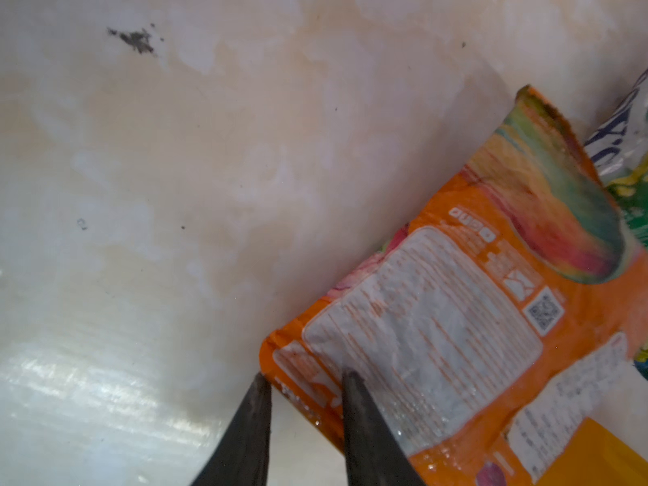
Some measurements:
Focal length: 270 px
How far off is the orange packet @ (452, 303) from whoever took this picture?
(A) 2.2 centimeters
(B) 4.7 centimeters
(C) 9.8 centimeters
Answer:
C
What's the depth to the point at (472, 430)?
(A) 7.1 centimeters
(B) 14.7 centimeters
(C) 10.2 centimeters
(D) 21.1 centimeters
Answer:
C
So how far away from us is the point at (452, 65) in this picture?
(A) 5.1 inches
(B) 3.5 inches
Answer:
A
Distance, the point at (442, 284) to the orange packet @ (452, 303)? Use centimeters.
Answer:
0.7 centimeters
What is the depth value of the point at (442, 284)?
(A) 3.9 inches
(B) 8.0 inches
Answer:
A
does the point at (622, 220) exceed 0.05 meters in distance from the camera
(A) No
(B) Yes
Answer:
B
